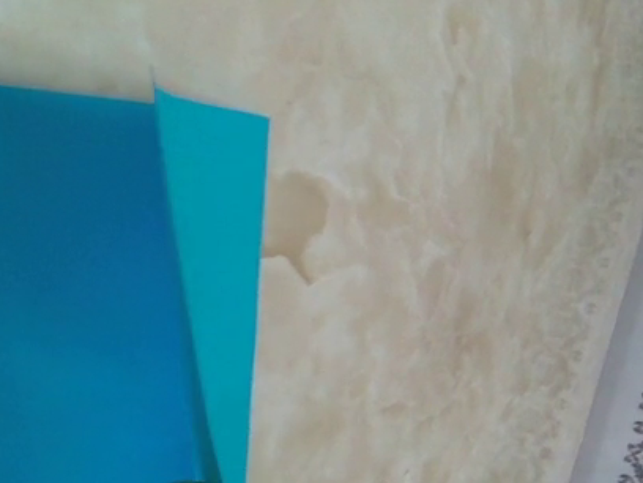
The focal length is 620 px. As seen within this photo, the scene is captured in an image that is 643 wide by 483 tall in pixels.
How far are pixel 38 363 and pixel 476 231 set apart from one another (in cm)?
21.5

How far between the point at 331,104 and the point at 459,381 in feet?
0.584

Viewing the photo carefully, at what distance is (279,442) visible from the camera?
0.183m

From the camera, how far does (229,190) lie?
5.79 inches

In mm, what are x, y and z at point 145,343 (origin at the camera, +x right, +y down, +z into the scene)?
(-38, 22, 132)

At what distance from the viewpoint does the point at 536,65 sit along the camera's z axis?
0.312 m

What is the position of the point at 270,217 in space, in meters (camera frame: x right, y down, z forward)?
(-0.013, -0.006, 0.162)

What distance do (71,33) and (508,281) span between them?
0.906 ft

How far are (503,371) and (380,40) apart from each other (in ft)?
0.775

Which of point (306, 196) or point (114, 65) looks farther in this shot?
point (306, 196)

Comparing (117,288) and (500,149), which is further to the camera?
(500,149)

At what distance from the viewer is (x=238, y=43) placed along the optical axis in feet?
0.469

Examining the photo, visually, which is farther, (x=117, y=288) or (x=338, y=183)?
(x=338, y=183)

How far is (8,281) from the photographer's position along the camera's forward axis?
0.104 m

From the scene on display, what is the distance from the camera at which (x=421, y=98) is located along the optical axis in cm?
22.0

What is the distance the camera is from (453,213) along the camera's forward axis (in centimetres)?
26.0

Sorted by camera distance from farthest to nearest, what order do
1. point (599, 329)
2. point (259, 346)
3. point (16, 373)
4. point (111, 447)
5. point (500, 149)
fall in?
point (599, 329), point (500, 149), point (259, 346), point (111, 447), point (16, 373)

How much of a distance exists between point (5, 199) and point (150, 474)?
0.073 m

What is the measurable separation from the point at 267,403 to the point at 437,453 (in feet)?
0.501

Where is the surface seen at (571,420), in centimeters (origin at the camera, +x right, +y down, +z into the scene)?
(23.0, 16.5, 57.4)

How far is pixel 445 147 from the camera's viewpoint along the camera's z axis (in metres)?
0.242

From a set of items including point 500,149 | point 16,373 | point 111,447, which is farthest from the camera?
point 500,149

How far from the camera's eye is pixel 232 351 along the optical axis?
157 mm
